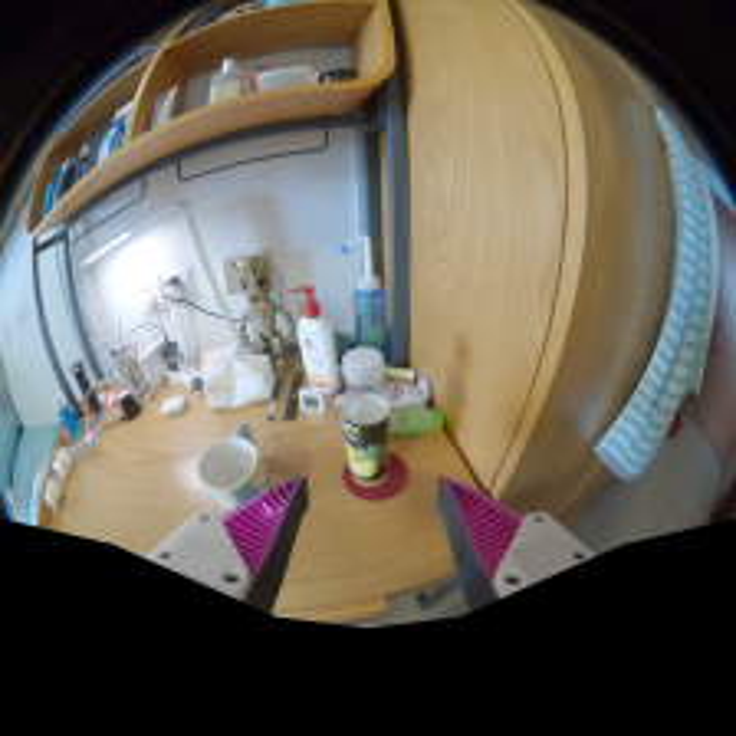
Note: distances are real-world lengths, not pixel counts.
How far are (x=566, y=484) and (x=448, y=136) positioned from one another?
585 mm

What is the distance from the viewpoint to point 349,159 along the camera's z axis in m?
0.523

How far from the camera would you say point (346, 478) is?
14.59 inches

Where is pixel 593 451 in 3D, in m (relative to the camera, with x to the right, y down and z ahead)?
(0.386, 0.148, 0.363)

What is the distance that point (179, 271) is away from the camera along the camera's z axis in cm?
54.7

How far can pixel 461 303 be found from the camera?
0.335 metres

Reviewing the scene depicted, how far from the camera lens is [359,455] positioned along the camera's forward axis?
0.319 m

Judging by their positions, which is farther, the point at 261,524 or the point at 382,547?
the point at 382,547

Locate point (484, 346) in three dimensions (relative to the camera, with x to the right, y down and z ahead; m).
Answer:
(0.128, -0.022, 0.303)

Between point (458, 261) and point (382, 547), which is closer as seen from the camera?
point (382, 547)

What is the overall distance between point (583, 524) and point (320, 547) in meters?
1.091

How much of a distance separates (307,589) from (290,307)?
59.7 cm

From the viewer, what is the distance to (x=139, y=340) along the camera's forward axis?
0.584m

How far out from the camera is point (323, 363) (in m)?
0.489

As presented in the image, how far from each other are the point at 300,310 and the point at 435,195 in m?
0.442

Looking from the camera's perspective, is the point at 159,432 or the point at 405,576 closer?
the point at 405,576

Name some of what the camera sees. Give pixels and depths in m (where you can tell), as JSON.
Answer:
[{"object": "wooden desk", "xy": [133, 487]}, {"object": "wooden shelf", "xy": [231, 116]}, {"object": "white cup", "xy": [228, 464], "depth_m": 0.329}, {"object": "white bottle", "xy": [317, 346], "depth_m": 0.473}, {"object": "red coaster", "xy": [376, 494], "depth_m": 0.346}, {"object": "jar", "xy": [366, 438], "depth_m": 0.302}]

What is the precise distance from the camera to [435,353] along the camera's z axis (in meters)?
0.443
